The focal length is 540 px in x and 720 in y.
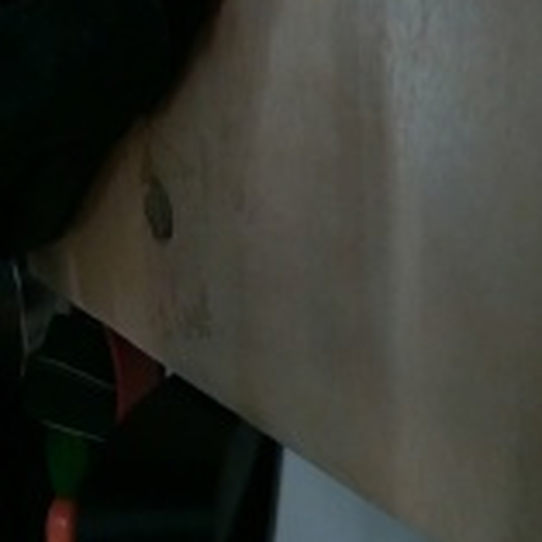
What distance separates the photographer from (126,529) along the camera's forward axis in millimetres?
73

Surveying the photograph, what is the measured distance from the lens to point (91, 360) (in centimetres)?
29.3

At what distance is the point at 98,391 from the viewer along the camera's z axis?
290 millimetres

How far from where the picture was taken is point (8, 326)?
1.423 ft

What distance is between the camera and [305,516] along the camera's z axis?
0.790ft

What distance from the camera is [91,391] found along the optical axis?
290 millimetres

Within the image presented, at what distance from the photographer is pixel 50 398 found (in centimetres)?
29.4
